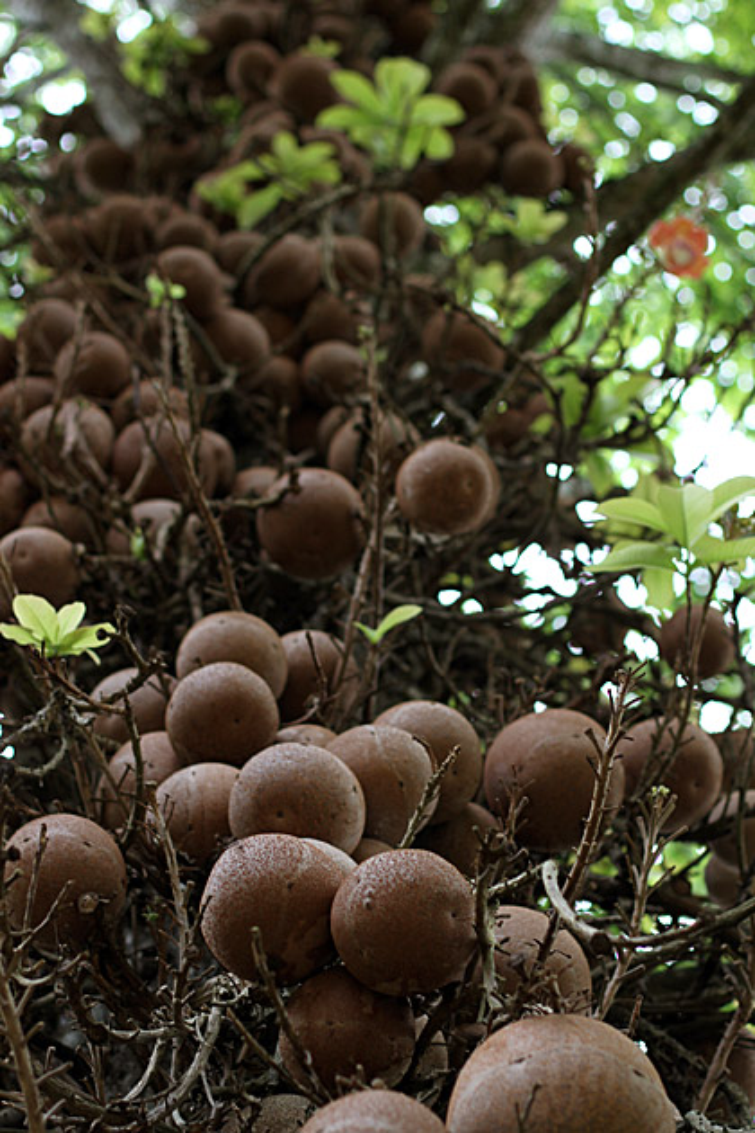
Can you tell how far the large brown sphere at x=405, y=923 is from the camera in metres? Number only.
1.77
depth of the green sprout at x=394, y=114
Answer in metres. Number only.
3.16
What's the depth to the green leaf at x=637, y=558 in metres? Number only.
2.17
